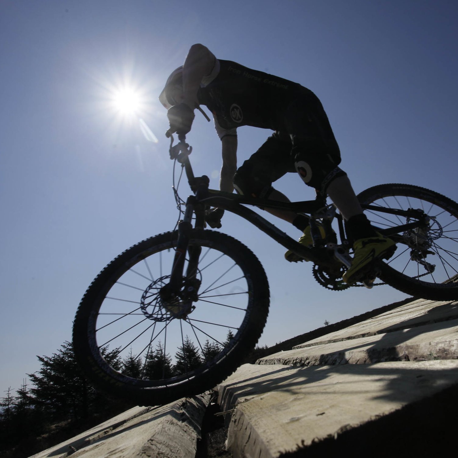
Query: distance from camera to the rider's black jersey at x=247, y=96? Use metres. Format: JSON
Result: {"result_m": 1.74}
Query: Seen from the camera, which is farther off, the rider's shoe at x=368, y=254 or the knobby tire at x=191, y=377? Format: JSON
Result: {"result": "rider's shoe"}
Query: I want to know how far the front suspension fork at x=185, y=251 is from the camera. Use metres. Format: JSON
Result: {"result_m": 1.45}
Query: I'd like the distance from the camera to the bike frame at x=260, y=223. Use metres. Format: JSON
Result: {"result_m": 1.56}
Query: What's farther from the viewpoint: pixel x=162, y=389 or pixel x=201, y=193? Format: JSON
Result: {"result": "pixel x=201, y=193"}
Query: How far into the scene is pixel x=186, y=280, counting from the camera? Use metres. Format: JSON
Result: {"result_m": 1.45}
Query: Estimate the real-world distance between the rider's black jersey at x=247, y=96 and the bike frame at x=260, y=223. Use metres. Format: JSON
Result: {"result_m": 0.57}
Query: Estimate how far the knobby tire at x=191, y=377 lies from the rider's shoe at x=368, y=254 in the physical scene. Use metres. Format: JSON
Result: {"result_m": 0.71}
